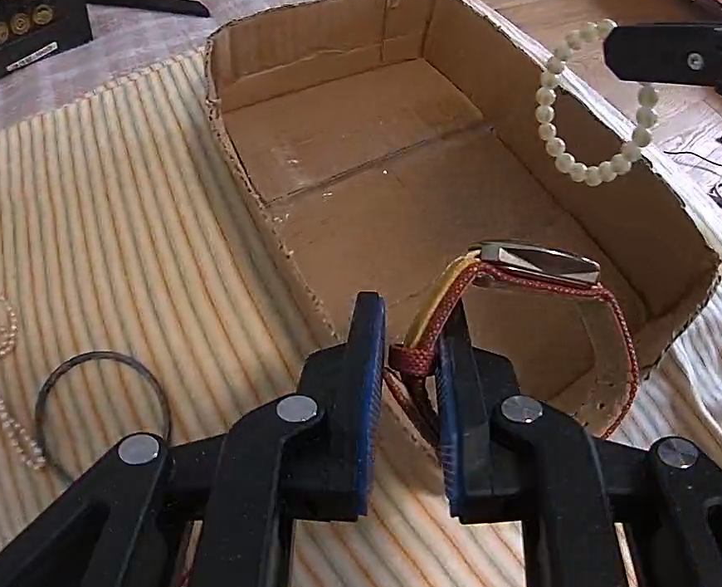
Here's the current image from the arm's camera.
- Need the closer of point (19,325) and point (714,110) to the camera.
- point (19,325)
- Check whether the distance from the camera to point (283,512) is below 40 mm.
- no
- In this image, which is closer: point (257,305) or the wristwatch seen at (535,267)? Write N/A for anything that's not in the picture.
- the wristwatch seen at (535,267)
